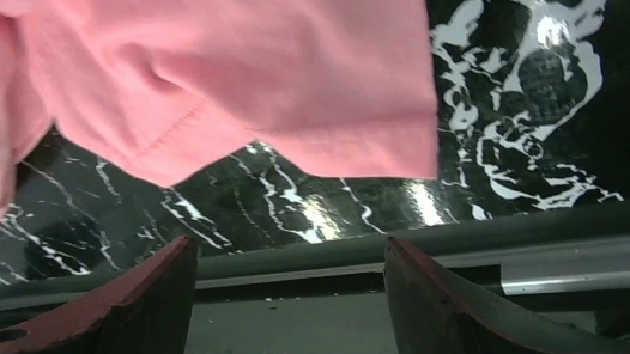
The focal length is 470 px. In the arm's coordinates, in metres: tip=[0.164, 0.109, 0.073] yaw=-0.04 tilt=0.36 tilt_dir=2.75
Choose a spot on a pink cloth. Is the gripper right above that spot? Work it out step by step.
Pink cloth: pixel (206, 26)
Spot straight below the gripper: (334, 147)
Offset right in the image ~ -0.051 m
Offset up in the image ~ 0.042 m
Image right, in the arm's axes = (cos(yaw), sin(yaw)) = (cos(-0.04), sin(-0.04)) = (0.999, -0.040)
Image up, in the arm's axes = (-sin(yaw), cos(yaw)) = (0.040, 0.999)
Move = offset right * image right + offset up * image up = -0.051 * (0.999, -0.040) + 0.042 * (0.040, 0.999) = (-0.049, 0.044) m
New position = tip + move = (0.164, 0.109) + (-0.049, 0.044) = (0.115, 0.153) m
Distance to move = sqrt((-0.049)**2 + 0.044**2) = 0.066 m
Lined up (within 0.02 m)? 0.066 >= 0.02, so no
